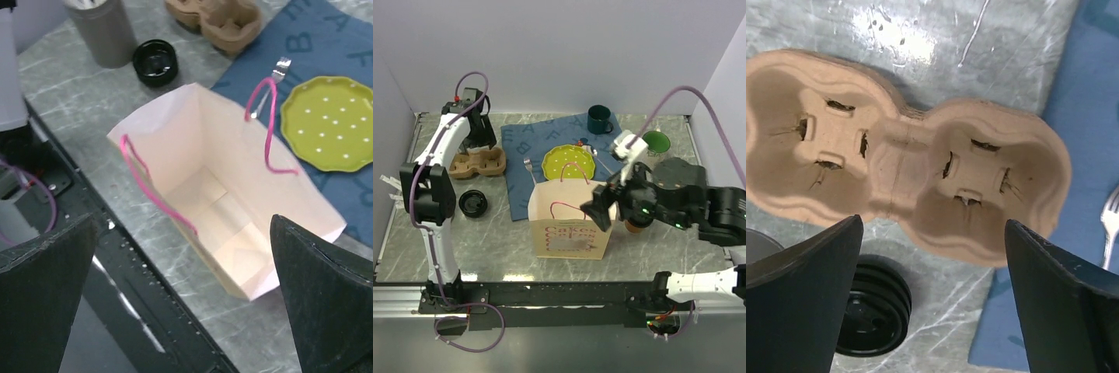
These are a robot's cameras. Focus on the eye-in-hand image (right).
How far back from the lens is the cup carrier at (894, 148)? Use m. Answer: Roughly 0.188 metres from the viewpoint.
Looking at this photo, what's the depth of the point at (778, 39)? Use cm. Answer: 22.9 centimetres, roughly.
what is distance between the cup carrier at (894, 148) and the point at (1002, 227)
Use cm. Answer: Best guess: 10.0 centimetres.
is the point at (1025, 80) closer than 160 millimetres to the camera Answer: No.
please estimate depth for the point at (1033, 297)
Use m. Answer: Approximately 0.099 metres.
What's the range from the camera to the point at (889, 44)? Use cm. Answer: Roughly 22.6 centimetres.
